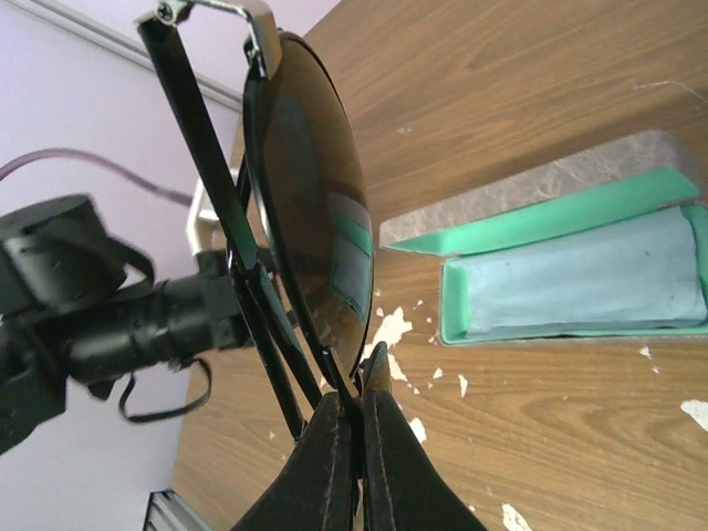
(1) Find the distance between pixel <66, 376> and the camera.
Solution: The camera is 11.1 inches from pixel <66, 376>.
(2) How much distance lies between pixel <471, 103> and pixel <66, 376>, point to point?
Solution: roughly 14.2 inches
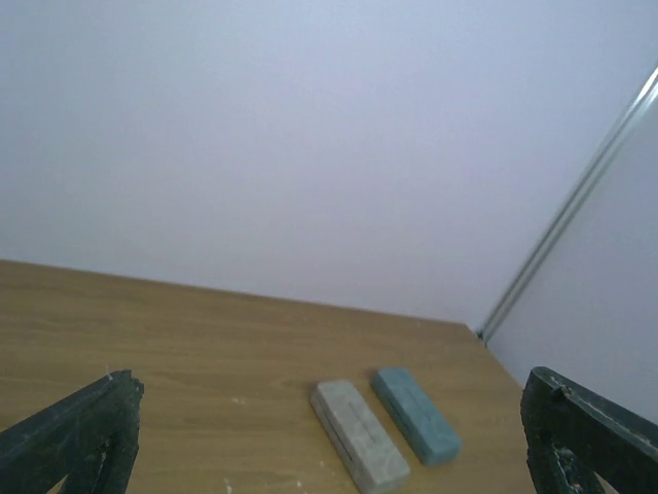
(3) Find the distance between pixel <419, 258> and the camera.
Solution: The camera is 33.8 inches from pixel <419, 258>.
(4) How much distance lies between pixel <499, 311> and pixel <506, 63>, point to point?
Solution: roughly 23.5 inches
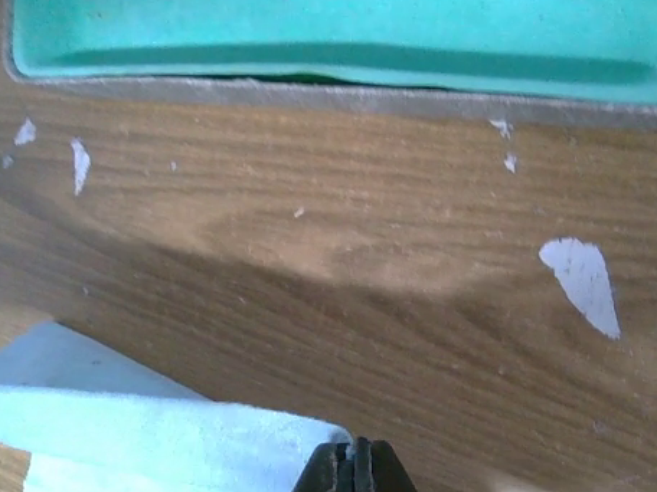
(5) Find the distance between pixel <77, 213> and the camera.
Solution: The camera is 6.5 inches from pixel <77, 213>.
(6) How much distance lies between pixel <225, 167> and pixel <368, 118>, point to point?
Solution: roughly 1.5 inches
